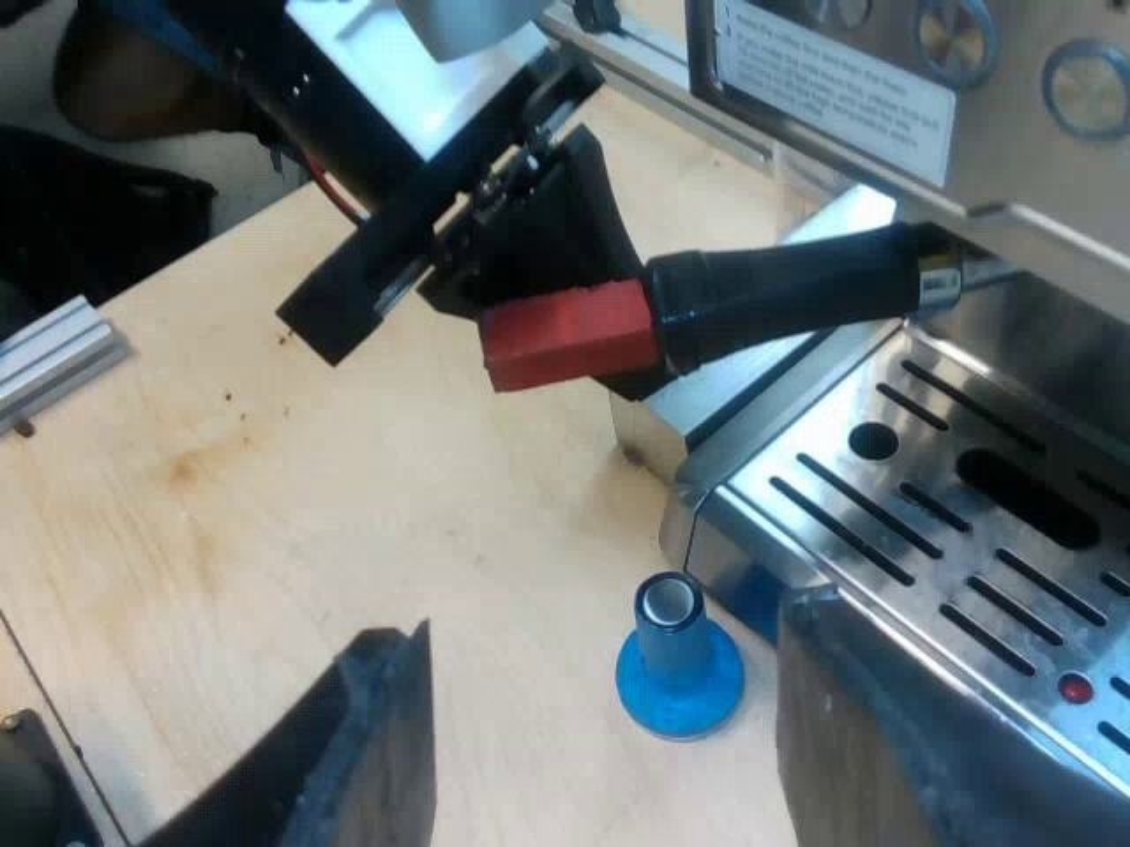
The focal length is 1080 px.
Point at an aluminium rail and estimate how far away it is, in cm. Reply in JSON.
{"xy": [53, 364], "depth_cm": 56.6}
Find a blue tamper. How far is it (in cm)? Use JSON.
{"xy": [678, 667], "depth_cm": 39.7}
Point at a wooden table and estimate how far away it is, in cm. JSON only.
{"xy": [265, 530], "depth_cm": 50.8}
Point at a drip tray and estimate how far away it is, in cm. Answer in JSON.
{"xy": [936, 530], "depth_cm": 39.7}
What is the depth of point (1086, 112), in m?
0.204
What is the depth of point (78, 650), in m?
0.482
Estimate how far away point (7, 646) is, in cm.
48.7
